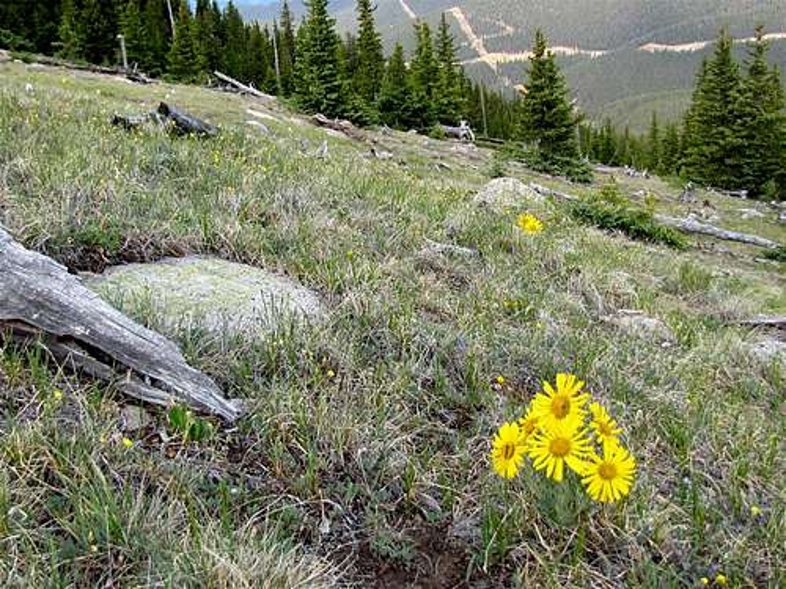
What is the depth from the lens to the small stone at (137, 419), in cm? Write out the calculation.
Edge pixels: (120, 417), (151, 417)
True size across the view ≈ 13.7 cm
Size in pixels = 151 − 120 = 31 px
Focal length ≈ 650 px
Distance = focal length × true size / size in pixels = 650 × 13.7 / 31 = 287.3 cm
